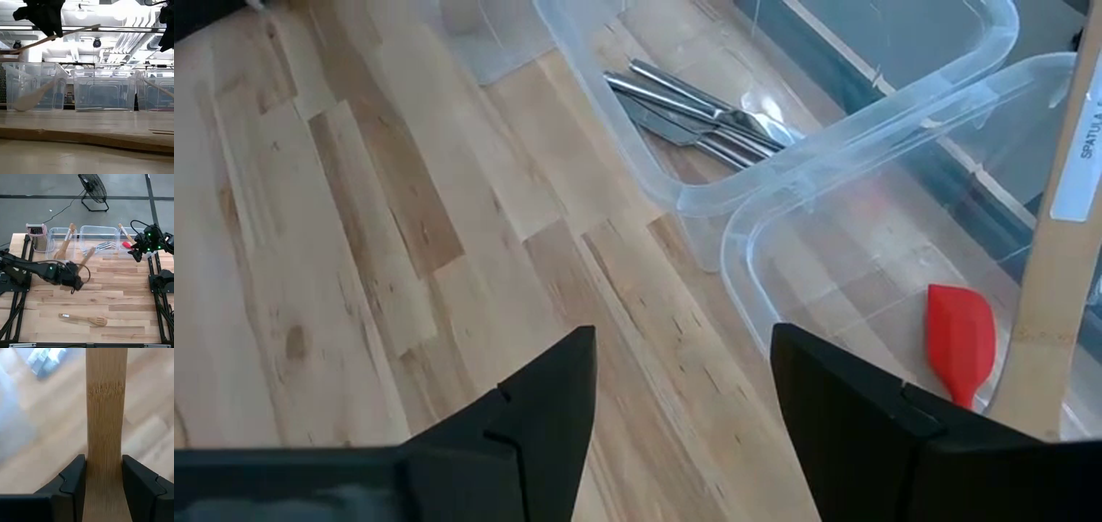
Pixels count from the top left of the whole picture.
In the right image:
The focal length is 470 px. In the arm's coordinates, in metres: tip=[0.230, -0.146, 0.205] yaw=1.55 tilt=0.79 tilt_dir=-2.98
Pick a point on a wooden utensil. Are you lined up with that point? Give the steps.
Wooden utensil: at (1051, 247)
Spot straight below the gripper: (720, 425)
Gap right in the image ~ 0.148 m
Gap up in the image ~ 0.060 m
Image right, in the arm's axes = (cos(yaw), sin(yaw)) = (cos(1.55), sin(1.55)) = (0.021, 1.000)
Image up, in the arm's axes = (-sin(yaw), cos(yaw)) = (-1.000, 0.021)
Move = gap right * image right + gap up * image up = 0.148 * (0.021, 1.000) + 0.060 * (-1.000, 0.021) = (-0.057, 0.149) m
Target = tip + move = (0.230, -0.146) + (-0.057, 0.149) = (0.173, 0.003) m
Distance to move = sqrt((-0.057)**2 + 0.149**2) = 0.160 m
Lined up (within 0.02 m)? 0.160 >= 0.02, so no
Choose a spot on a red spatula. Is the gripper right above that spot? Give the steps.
Red spatula: at (960, 341)
Spot straight below the gripper: (720, 425)
Gap right in the image ~ 0.151 m
Gap up in the image ~ 0.046 m
Image right, in the arm's axes = (cos(yaw), sin(yaw)) = (cos(1.55), sin(1.55)) = (0.021, 1.000)
Image up, in the arm's axes = (-sin(yaw), cos(yaw)) = (-1.000, 0.021)
Move = gap right * image right + gap up * image up = 0.151 * (0.021, 1.000) + 0.046 * (-1.000, 0.021) = (-0.043, 0.152) m
Target = tip + move = (0.230, -0.146) + (-0.043, 0.152) = (0.187, 0.006) m
Distance to move = sqrt((-0.043)**2 + 0.152**2) = 0.158 m
Lined up (within 0.02 m)? 0.158 >= 0.02, so no
